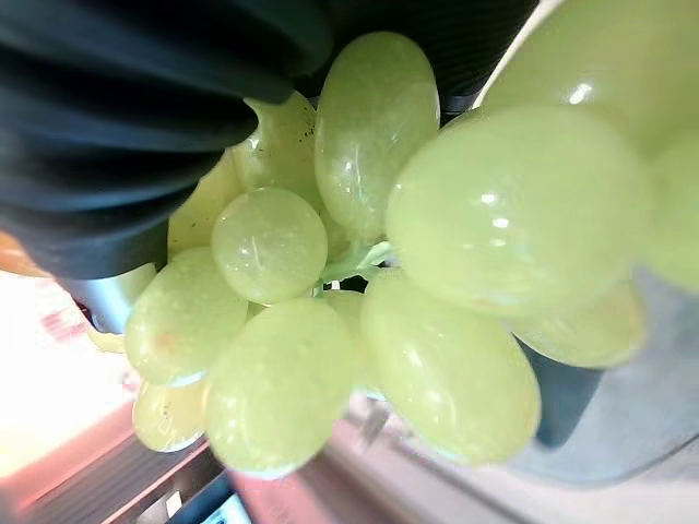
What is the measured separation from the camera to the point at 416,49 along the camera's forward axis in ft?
0.224

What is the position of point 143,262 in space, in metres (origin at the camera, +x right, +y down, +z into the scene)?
(-0.042, -0.004, 0.075)

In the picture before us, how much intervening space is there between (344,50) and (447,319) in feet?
0.199

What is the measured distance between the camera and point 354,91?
7.1cm

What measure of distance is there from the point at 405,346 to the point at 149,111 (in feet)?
0.191

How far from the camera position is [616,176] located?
0.045 metres

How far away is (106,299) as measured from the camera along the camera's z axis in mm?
75

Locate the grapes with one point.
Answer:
(371, 273)

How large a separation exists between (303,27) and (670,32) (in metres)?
0.065

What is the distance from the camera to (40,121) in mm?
53

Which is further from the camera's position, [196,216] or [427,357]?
[196,216]

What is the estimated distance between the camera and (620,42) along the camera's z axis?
0.071 m

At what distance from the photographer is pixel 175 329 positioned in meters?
0.075

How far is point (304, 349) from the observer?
0.243 ft

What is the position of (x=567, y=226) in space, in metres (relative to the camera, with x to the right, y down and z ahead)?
(0.037, -0.009, 0.056)

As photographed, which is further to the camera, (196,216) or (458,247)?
(196,216)

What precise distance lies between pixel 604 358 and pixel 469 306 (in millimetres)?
74
